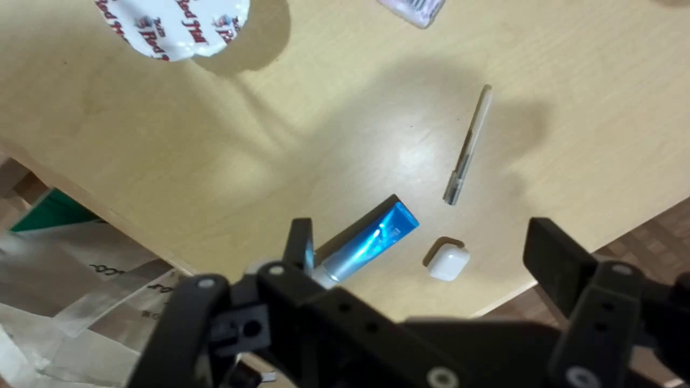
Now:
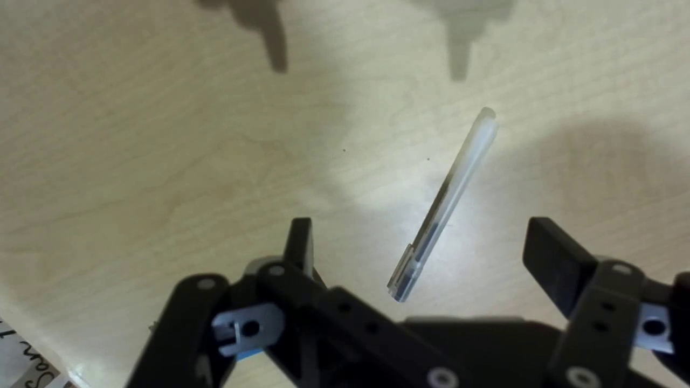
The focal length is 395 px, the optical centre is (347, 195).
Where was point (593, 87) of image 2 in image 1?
[538, 61]
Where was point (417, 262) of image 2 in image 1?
[459, 179]
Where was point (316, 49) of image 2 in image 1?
[391, 75]
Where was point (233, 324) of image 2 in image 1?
on the gripper
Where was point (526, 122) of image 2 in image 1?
[507, 87]
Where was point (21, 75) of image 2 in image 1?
[220, 128]
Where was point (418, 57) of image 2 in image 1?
[446, 66]
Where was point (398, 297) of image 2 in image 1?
[450, 202]
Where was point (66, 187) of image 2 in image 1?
[247, 188]
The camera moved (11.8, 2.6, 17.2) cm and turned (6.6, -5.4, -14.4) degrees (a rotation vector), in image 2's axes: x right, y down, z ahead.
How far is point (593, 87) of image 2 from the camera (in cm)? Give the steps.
Same point in image 1: (538, 61)
Lens distortion: small
With the camera's turn undone = (538, 61) rotated by (-6.6, 5.4, 14.4) degrees = (603, 161)
Parallax in y = 161 - 87 = 74 px
Pixels from centre = 161 - 195 = -34 px
Depth = (focal length · move down - pixels from centre · move ahead) / parallax = (395 · 2.6 - (-34) · 17.2) / 74 = (1027 - (-584.8)) / 74 = 1611.8 / 74 = 21.8 cm
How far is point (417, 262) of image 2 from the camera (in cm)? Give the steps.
Same point in image 1: (459, 179)
Lens distortion: small
With the camera's turn undone = (459, 179) rotated by (-6.6, 5.4, 14.4) degrees = (496, 259)
Parallax in x = 496 - 417 = 79 px
Pixels from centre = 496 - 347 = 149 px
Depth = (focal length · move right - pixels from centre · move ahead) / parallax = (395 · 11.8 - 149 · 17.2) / 79 = (4661 - 2562.8) / 79 = 2098.2 / 79 = 26.6 cm
